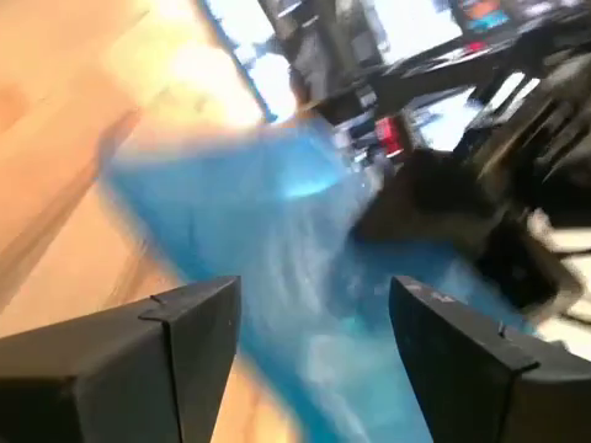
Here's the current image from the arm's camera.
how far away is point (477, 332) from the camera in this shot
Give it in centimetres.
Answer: 7.1 cm
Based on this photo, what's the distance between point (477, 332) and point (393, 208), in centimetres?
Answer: 12.7 cm
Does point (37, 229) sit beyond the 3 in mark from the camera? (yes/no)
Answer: yes
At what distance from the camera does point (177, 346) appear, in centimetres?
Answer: 6.3 cm
